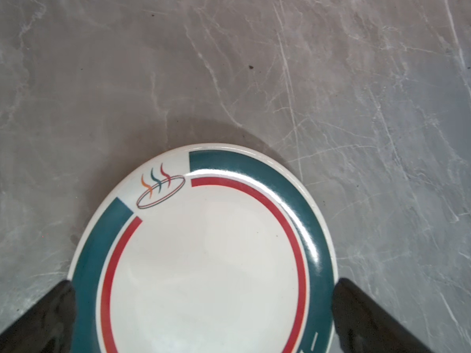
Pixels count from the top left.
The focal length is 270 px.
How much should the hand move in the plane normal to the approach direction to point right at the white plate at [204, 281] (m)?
0.001 m to the left / 0.073 m down
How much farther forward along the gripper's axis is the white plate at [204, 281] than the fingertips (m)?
0.061 m
